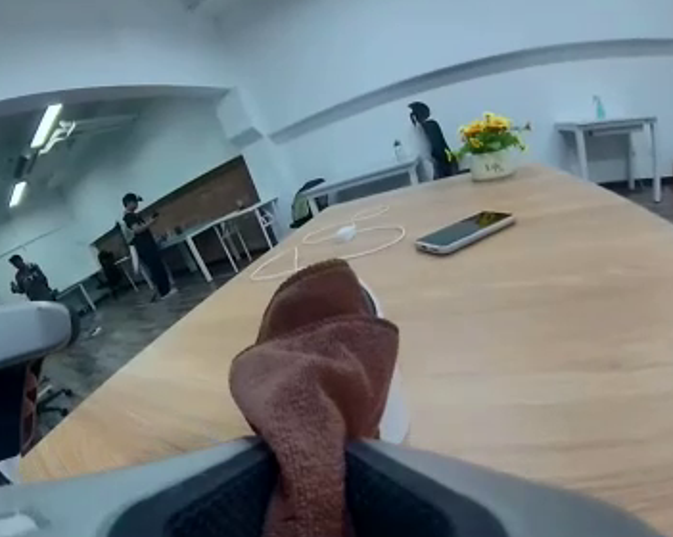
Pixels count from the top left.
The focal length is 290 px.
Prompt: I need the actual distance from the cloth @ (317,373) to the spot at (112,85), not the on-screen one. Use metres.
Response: approximately 2.738 m

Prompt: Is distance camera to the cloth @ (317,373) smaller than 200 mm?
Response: yep

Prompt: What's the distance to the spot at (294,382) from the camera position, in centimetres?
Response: approximately 10.0 cm

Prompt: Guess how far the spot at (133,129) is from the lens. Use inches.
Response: approximately 143.9 in

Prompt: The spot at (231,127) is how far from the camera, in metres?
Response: approximately 3.105 m

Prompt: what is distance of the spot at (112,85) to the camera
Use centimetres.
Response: approximately 167.9 cm

